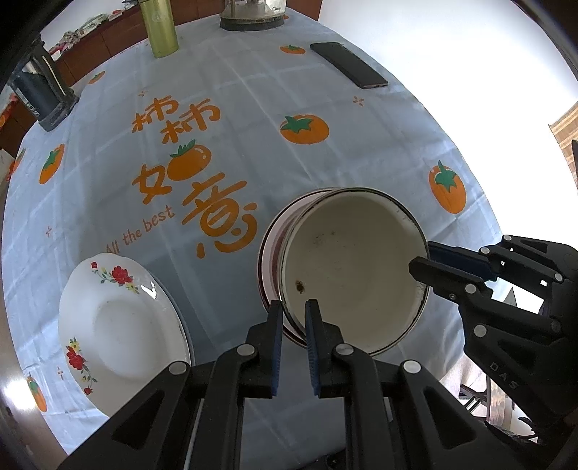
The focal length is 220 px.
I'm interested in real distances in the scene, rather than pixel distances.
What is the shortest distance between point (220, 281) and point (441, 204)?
297 millimetres

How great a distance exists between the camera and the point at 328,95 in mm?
270

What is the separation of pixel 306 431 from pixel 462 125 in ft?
1.929

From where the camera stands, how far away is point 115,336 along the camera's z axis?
6.45 inches

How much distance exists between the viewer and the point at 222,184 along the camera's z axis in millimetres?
224

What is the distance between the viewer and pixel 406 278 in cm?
14.4

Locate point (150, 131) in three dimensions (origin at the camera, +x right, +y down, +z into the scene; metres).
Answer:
(-0.196, -0.164, 0.230)

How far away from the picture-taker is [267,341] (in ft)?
0.284

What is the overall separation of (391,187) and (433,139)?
0.157 m

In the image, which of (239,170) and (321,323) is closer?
(321,323)

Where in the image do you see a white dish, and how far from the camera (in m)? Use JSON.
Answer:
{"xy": [119, 325], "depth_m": 0.167}

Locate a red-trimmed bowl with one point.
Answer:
(269, 253)

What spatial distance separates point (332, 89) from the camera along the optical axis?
275mm

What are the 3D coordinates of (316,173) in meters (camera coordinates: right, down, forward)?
(0.028, -0.084, 0.238)

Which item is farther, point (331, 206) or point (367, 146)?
point (367, 146)

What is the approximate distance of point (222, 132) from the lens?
0.779 ft

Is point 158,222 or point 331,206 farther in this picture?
point 158,222

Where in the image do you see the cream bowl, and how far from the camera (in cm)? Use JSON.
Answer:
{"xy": [354, 267], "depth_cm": 16.9}

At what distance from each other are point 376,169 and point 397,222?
0.455 feet

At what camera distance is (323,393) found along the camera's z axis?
0.217ft
